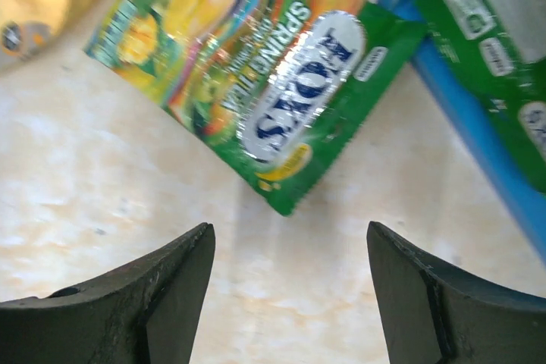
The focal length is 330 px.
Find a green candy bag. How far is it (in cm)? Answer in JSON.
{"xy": [282, 85], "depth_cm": 19.2}
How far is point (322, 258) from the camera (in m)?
0.216
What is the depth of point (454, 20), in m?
0.183
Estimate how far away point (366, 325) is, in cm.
21.7
